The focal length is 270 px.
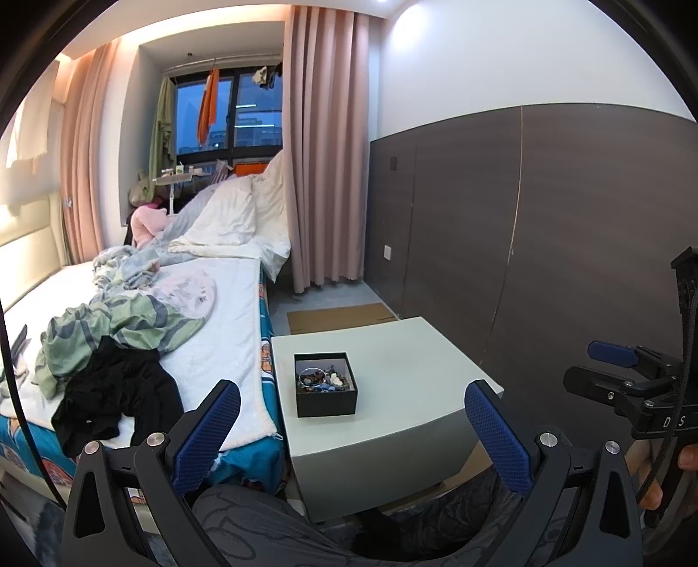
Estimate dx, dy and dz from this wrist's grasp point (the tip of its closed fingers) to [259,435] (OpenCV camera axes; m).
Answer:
(-0.149, 0.180, 0.253)

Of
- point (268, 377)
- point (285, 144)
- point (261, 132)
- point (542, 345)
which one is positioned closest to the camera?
point (268, 377)

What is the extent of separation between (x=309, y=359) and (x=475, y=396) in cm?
45.0

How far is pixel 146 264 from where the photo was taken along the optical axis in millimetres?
981

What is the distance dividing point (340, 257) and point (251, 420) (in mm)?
1778

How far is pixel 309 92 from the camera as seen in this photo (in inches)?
56.08

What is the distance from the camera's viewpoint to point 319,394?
42.0 cm

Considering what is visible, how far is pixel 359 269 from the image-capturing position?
219.3 cm

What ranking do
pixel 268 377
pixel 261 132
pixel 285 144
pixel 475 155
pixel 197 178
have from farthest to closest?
pixel 261 132 > pixel 197 178 > pixel 285 144 > pixel 475 155 > pixel 268 377

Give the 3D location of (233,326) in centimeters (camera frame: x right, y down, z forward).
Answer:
(-33.0, 6.4, 70.6)

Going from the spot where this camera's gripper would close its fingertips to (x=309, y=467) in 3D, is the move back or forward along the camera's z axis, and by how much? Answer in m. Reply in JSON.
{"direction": "forward", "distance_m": 0.249}

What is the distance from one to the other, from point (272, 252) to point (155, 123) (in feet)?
5.65

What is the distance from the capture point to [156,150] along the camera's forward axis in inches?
61.03

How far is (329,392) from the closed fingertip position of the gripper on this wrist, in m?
0.31

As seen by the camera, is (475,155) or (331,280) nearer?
(475,155)

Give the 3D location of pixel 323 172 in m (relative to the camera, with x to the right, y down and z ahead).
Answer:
(-0.190, -0.924, 1.737)

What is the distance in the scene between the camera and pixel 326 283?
225.5 centimetres

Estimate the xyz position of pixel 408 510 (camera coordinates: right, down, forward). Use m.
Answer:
(0.169, 0.613, 0.608)

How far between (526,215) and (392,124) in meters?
1.31

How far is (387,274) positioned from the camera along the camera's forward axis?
185.6 cm

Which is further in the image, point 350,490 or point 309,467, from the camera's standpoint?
point 350,490

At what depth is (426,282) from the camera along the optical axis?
4.579ft

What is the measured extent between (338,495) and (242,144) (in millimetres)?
3071

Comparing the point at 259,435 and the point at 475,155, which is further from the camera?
the point at 475,155

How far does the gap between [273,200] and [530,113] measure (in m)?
1.77

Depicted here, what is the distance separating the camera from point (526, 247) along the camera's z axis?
29.73 inches

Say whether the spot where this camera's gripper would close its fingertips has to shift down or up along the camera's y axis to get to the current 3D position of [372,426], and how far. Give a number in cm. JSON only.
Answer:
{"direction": "down", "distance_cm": 17.5}
